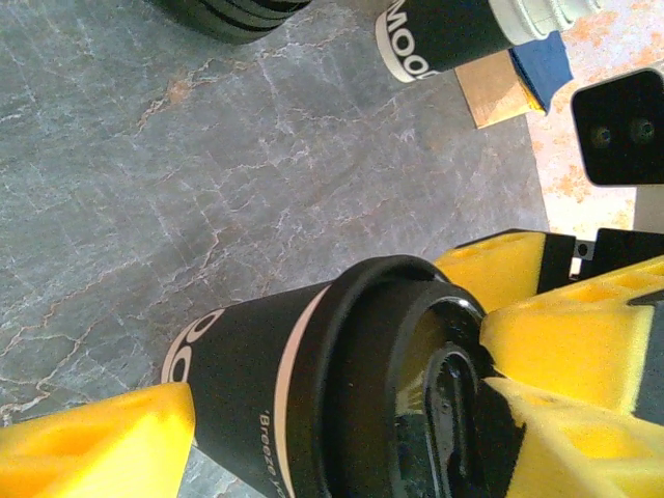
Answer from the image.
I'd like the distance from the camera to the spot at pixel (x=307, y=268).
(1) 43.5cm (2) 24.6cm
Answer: 2
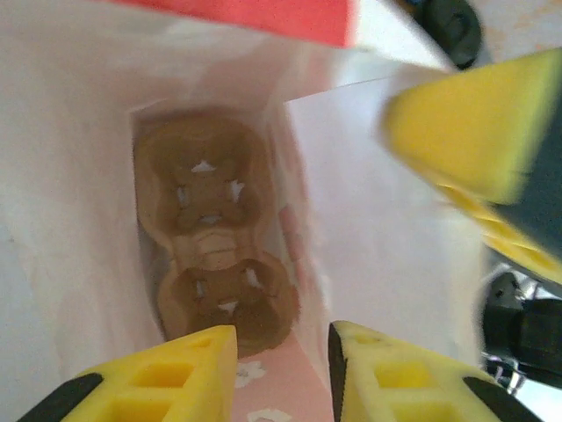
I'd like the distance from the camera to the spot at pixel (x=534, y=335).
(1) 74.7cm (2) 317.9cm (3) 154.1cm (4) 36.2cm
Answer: 4
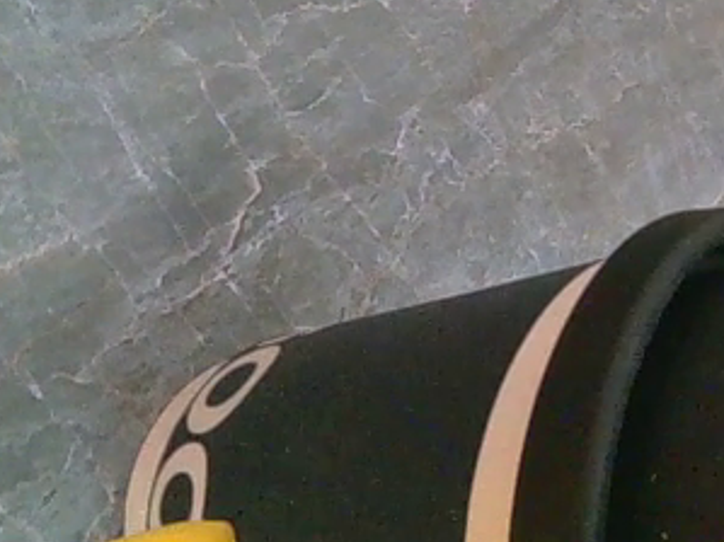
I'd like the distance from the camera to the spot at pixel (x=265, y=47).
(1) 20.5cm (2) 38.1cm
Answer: 1
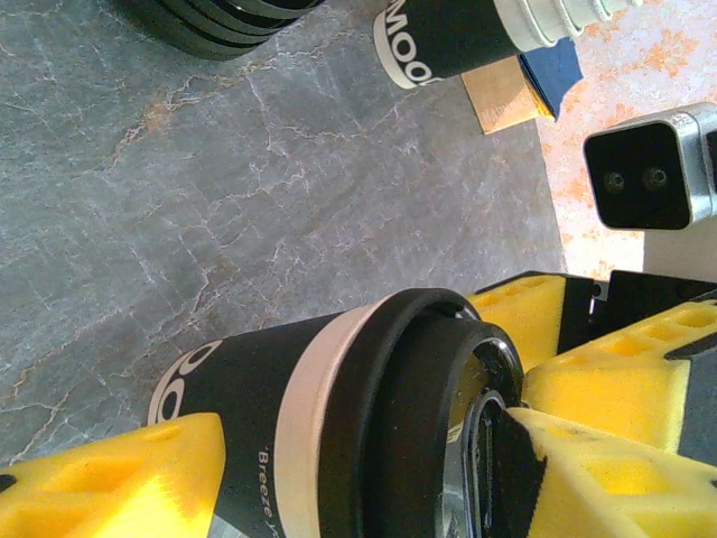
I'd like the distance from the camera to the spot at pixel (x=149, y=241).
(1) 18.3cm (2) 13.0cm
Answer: 1
